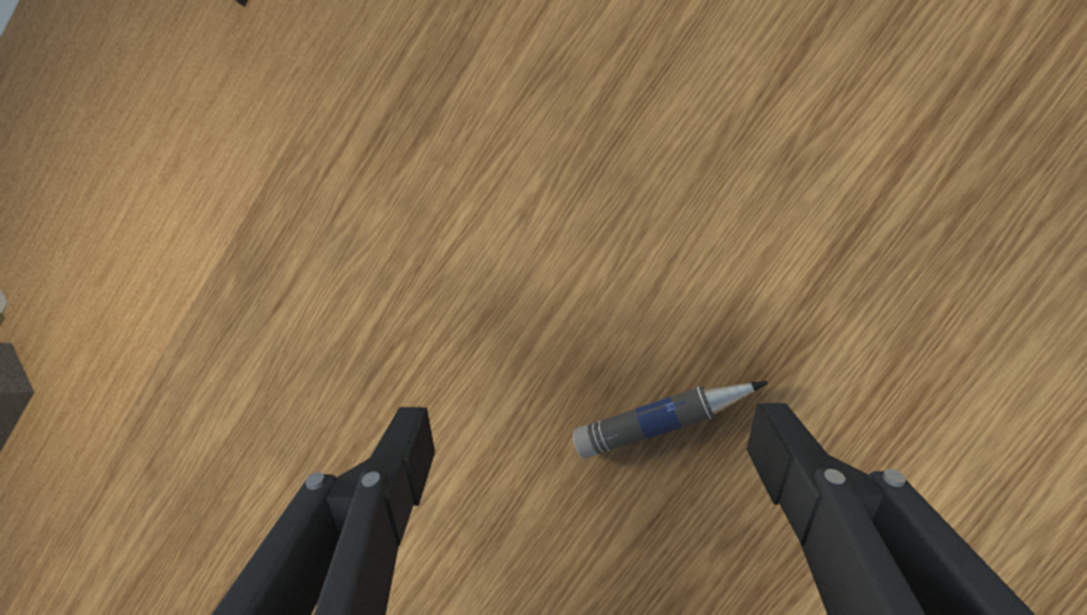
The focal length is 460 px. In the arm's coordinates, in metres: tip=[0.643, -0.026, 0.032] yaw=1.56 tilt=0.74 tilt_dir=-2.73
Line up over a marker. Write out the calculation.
Marker: at (659, 418)
Spot straight below the gripper: (650, 411)
Offset right in the image ≈ 0.005 m
Offset up in the image ≈ -0.004 m
Image right, in the arm's axes = (cos(yaw), sin(yaw)) = (cos(1.56), sin(1.56)) = (0.011, 1.000)
Image up, in the arm's axes = (-sin(yaw), cos(yaw)) = (-1.000, 0.011)
Move = offset right × image right + offset up × image up = 0.005 × (0.011, 1.000) + (-0.004) × (-1.000, 0.011) = (0.004, 0.005) m
New position = tip + move = (0.643, -0.026) + (0.004, 0.005) = (0.647, -0.021) m
Distance to move = √(0.004² + 0.005²) = 0.006 m
Lined up before the move (within 0.02 m)? 0.006 < 0.02, so yes
